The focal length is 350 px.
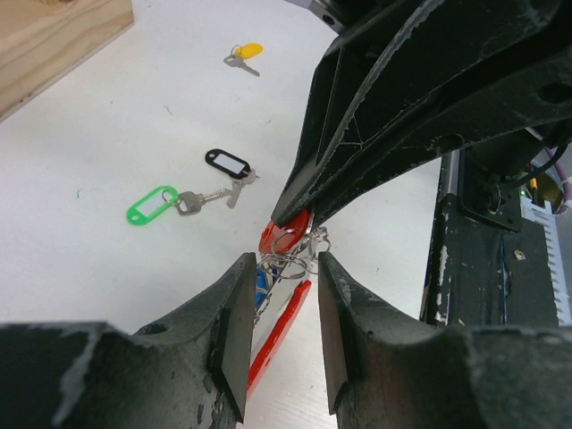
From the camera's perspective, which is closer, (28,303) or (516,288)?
(28,303)

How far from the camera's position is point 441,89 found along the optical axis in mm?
103

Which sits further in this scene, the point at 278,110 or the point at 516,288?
the point at 278,110

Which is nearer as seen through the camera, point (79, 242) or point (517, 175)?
point (79, 242)

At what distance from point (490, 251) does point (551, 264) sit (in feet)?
0.222

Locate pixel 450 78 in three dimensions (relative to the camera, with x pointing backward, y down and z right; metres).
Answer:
(-0.093, -0.037, 0.043)

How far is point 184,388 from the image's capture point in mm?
55

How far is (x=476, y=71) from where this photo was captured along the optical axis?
0.094 metres

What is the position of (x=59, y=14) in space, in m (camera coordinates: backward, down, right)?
(-0.348, -0.201, -0.234)

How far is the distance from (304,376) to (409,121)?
0.648 ft

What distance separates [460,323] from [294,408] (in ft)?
0.520

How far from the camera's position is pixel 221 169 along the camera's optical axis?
0.340 m

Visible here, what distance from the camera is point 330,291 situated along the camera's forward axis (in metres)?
0.103

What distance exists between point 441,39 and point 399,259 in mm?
260

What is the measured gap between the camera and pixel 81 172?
307 millimetres

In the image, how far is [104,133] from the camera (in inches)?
13.34

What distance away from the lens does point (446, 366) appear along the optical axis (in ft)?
0.114

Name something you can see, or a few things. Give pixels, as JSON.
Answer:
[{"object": "keyring", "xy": [288, 239]}, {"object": "red oblong tag", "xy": [279, 333]}]
